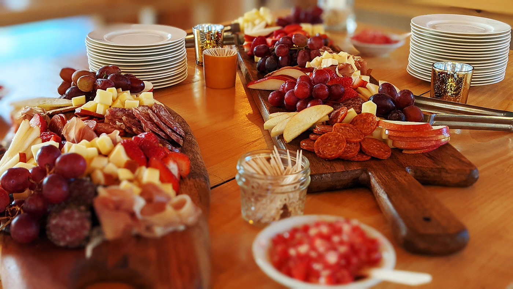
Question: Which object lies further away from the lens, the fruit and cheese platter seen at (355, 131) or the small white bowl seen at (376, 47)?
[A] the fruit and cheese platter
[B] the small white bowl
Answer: B

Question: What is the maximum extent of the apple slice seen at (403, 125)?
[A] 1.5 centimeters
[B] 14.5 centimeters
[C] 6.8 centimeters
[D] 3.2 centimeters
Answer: C

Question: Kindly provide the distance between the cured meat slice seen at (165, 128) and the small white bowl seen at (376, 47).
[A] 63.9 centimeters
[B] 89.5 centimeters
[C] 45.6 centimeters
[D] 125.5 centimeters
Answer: A

